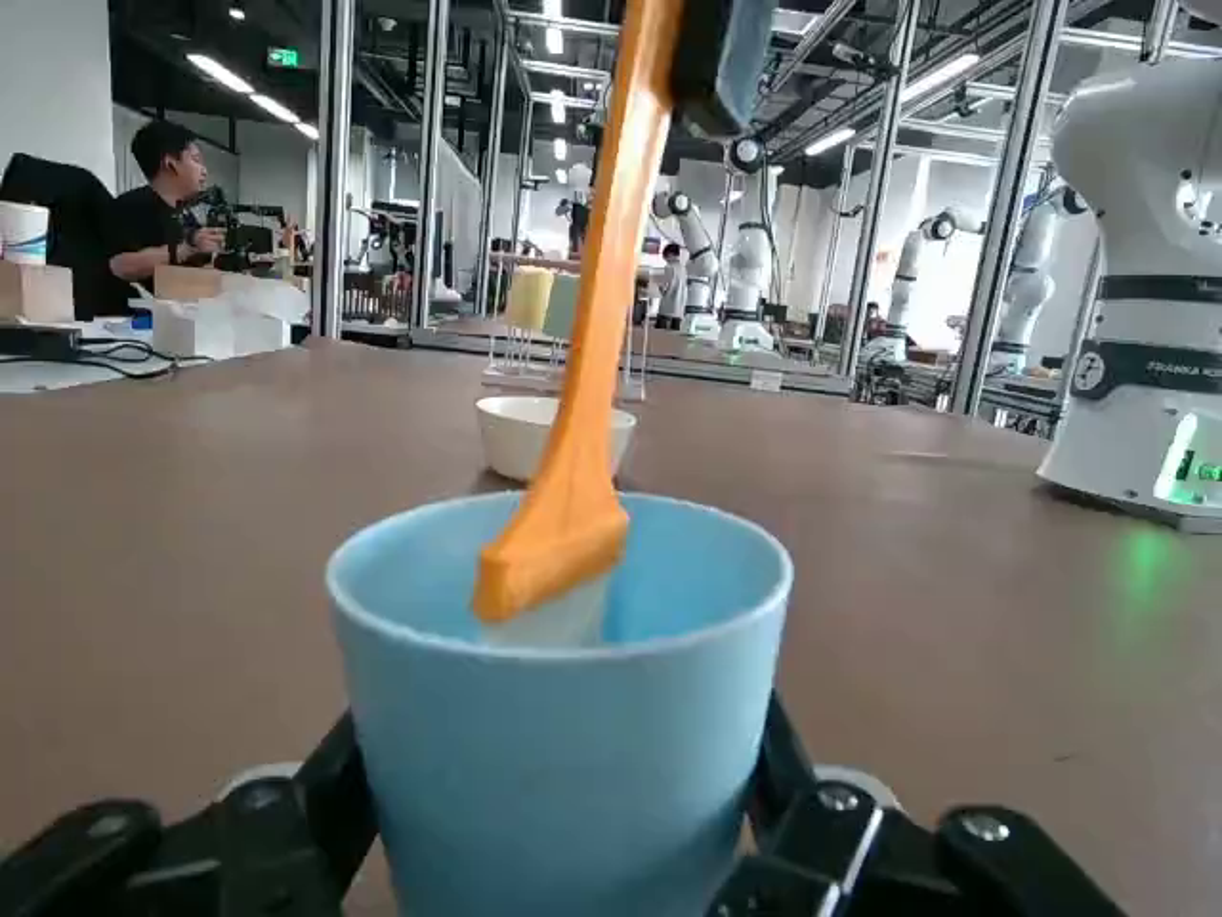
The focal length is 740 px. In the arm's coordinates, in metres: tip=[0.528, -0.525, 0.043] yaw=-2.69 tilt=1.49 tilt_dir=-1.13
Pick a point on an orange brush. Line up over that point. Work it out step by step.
Orange brush: pixel (566, 535)
Where the gripper would land: (575, 709)
Gap right in the picture ≈ -0.004 m
Gap up in the picture ≈ -0.024 m (measured in the arm's xy plane; from this camera angle, the point appears above the landing spot)
Picture right, in the arm's axes = (cos(yaw), sin(yaw)) = (cos(-2.69), sin(-2.69)) = (-0.900, -0.436)
Picture up, in the arm's axes = (-sin(yaw), cos(yaw)) = (0.436, -0.900)
Move = gap right * picture right + gap up * picture up = -0.004 * (-0.900, -0.436) + (-0.024) * (0.436, -0.900) = (-0.007, 0.023) m
New position = tip + move = (0.528, -0.525) + (-0.007, 0.023) = (0.521, -0.502) m
Distance to move = sqrt((-0.007)^2 + 0.023^2) = 0.024 m
Lined up already (within 0.02 m)? 0.024 >= 0.02, so no
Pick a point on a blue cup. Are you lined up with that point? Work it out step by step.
Blue cup: pixel (548, 782)
Where the gripper would land: (575, 709)
Gap right in the picture ≈ -0.001 m
Gap up in the picture ≈ -0.056 m
Picture right, in the arm's axes = (cos(yaw), sin(yaw)) = (cos(-2.69), sin(-2.69)) = (-0.900, -0.436)
Picture up, in the arm's axes = (-sin(yaw), cos(yaw)) = (0.436, -0.900)
Move = gap right * picture right + gap up * picture up = -0.001 * (-0.900, -0.436) + (-0.056) * (0.436, -0.900) = (-0.024, 0.051) m
New position = tip + move = (0.528, -0.525) + (-0.024, 0.051) = (0.504, -0.474) m
Distance to move = sqrt((-0.024)^2 + 0.051^2) = 0.056 m
Lined up (within 0.02 m)? 0.056 >= 0.02, so no
